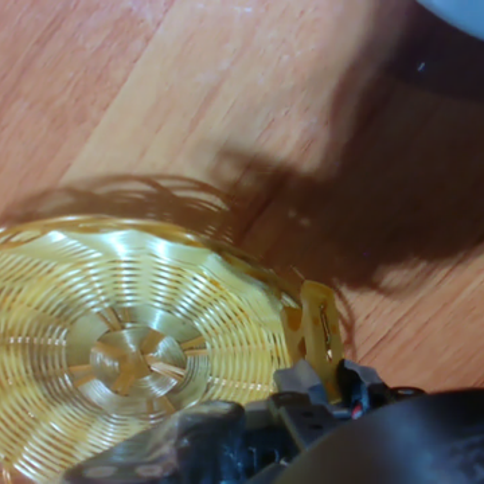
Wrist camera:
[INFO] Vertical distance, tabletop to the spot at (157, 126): 0.0 cm
